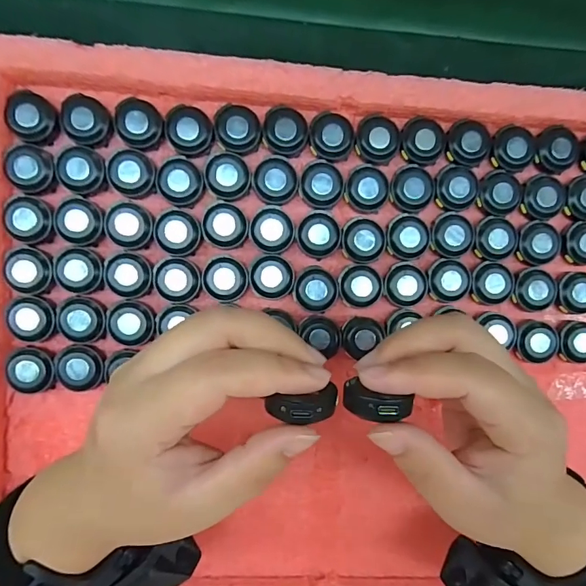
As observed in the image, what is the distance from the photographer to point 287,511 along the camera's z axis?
0.29 m

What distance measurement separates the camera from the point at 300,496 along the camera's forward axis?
293 mm

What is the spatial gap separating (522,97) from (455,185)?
7.1cm

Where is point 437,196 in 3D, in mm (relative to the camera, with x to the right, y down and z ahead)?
(98, -64, 292)

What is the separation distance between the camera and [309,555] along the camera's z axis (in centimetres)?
29.1

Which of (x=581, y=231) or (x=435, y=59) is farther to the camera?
(x=435, y=59)

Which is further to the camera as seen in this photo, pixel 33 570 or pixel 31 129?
pixel 31 129

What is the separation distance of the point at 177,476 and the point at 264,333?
63 millimetres

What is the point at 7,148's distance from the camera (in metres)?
0.29

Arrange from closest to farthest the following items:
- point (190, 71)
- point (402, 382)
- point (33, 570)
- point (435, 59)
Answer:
point (402, 382)
point (33, 570)
point (190, 71)
point (435, 59)

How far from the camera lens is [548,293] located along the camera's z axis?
0.933 feet

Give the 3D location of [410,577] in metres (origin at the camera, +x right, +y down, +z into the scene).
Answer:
(0.084, 0.202, 0.288)

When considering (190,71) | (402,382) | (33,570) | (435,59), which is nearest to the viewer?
(402,382)

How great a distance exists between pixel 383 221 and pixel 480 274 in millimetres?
76

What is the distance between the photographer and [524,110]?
11.24 inches

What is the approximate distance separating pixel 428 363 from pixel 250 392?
0.07 metres

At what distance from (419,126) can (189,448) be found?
9.52 inches

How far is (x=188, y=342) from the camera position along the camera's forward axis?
0.17 m

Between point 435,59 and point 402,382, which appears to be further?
point 435,59

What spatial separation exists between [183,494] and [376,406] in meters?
0.08

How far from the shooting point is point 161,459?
159 mm

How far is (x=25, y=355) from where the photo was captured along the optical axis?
0.28 metres

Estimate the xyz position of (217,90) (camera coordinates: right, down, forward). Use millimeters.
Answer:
(-46, -125, 284)
